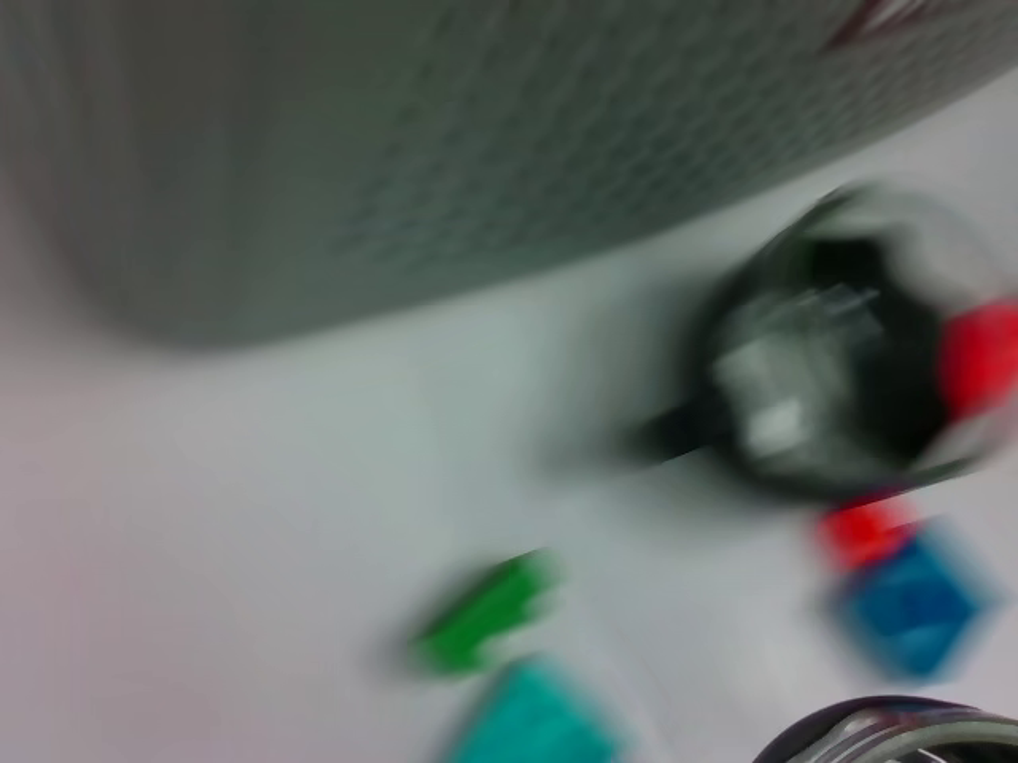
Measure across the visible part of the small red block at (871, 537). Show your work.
Real size ≈ 1.6 cm
Endpoints: (855, 504), (882, 559)
Apparent size = sqrt((882 - 855)^2 + (559 - 504)^2) = 61 px
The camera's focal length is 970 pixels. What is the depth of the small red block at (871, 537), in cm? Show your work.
Depth = focal length * real size / apparent size = 970 * 1.6 / 61 = 25.4 cm
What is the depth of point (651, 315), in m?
0.262
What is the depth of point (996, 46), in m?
0.242
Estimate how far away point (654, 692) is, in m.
0.235
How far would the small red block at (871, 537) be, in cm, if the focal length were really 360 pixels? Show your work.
Depth = focal length * real size / apparent size = 360 * 1.6 / 61 = 9.4 cm
